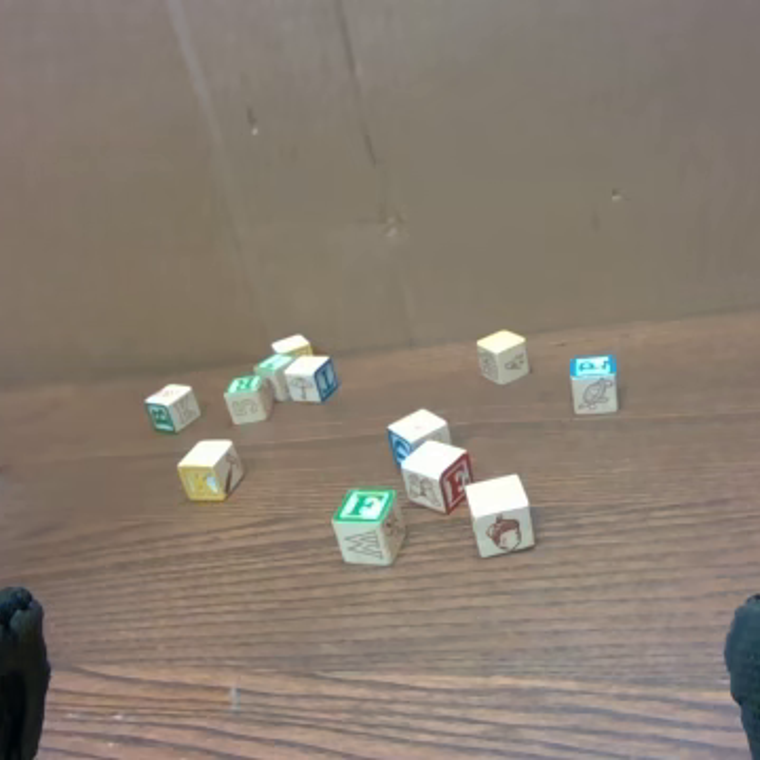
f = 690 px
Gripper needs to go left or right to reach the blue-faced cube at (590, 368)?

right

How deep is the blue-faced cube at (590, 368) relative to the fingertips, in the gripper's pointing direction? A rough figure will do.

about 37 centimeters

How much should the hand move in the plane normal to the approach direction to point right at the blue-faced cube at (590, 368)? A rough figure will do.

right 13 centimeters, down 12 centimeters

